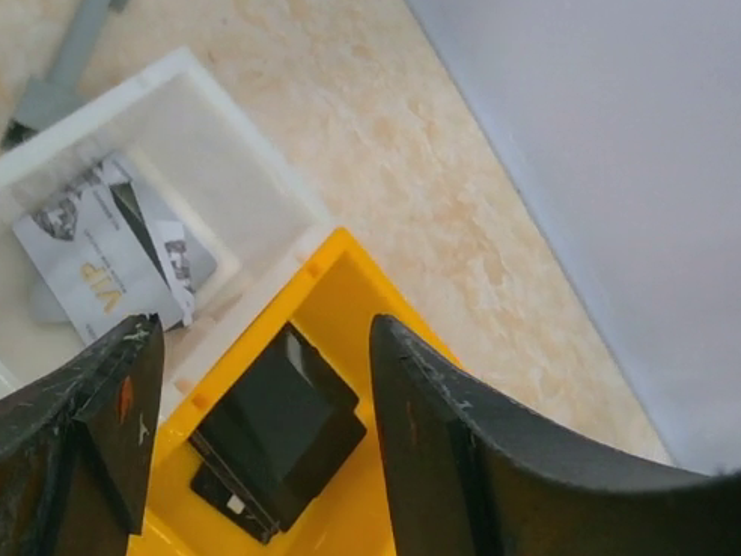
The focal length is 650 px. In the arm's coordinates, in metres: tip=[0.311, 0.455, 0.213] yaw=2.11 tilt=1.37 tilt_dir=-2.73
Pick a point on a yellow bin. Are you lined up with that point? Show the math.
Yellow bin: pixel (342, 531)
Where the gripper would land, going straight down: (38, 450)
Offset right in the image ≈ 0.142 m
Offset up in the image ≈ -0.032 m
Image right, in the arm's axes = (cos(yaw), sin(yaw)) = (cos(2.11), sin(2.11)) = (-0.513, 0.858)
Image up, in the arm's axes = (-sin(yaw), cos(yaw)) = (-0.858, -0.513)
Move = offset right * image right + offset up * image up = 0.142 * (-0.513, 0.858) + (-0.032) * (-0.858, -0.513) = (-0.045, 0.138) m
Target = tip + move = (0.311, 0.455) + (-0.045, 0.138) = (0.266, 0.593) m
Distance to move = sqrt((-0.045)^2 + 0.138^2) = 0.145 m
Lined up (within 0.02 m)? 0.145 >= 0.02, so no
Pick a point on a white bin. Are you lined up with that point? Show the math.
White bin: pixel (219, 172)
Where the gripper would land, going straight down: (38, 450)
Offset right in the image ≈ 0.058 m
Offset up in the image ≈ 0.140 m
Image right, in the arm's axes = (cos(yaw), sin(yaw)) = (cos(2.11), sin(2.11)) = (-0.513, 0.858)
Image up, in the arm's axes = (-sin(yaw), cos(yaw)) = (-0.858, -0.513)
Move = offset right * image right + offset up * image up = 0.058 * (-0.513, 0.858) + 0.140 * (-0.858, -0.513) = (-0.150, -0.022) m
Target = tip + move = (0.311, 0.455) + (-0.150, -0.022) = (0.161, 0.433) m
Distance to move = sqrt((-0.150)^2 + (-0.022)^2) = 0.152 m
Lined up (within 0.02 m)? 0.152 >= 0.02, so no
